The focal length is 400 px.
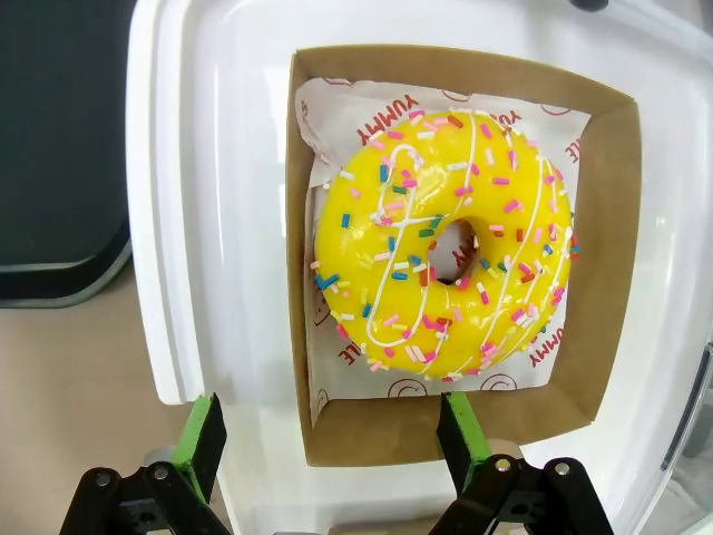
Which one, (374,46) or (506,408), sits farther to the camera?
(506,408)

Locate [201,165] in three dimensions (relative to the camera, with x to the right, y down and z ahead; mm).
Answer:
(-55, -39, 132)

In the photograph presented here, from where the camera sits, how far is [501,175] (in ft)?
0.372

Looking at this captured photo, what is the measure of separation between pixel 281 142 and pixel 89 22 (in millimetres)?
108

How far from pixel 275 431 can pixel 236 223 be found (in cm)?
9.3

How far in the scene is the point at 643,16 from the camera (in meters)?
0.121

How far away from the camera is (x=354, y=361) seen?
0.162 meters

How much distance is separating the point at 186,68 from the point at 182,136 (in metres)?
0.024

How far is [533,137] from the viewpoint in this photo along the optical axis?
0.148 metres

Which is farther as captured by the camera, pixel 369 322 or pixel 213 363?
pixel 213 363

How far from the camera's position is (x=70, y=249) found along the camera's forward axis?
0.144 metres

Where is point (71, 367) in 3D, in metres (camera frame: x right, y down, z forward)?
(-0.138, 0.044, 0.157)

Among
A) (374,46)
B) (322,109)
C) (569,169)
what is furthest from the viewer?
(569,169)

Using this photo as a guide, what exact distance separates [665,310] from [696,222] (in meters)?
0.055

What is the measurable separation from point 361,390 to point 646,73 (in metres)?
0.211

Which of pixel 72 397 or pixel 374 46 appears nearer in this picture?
pixel 374 46

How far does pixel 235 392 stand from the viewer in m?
0.159

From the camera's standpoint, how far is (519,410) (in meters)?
0.162

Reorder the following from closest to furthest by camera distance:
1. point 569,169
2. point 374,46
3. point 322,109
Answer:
point 374,46, point 322,109, point 569,169

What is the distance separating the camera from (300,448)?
17.2 centimetres

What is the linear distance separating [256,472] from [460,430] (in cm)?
10.8

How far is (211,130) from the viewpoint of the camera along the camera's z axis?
0.431ft

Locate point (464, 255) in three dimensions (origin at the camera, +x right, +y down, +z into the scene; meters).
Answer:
(0.042, -0.008, 0.154)
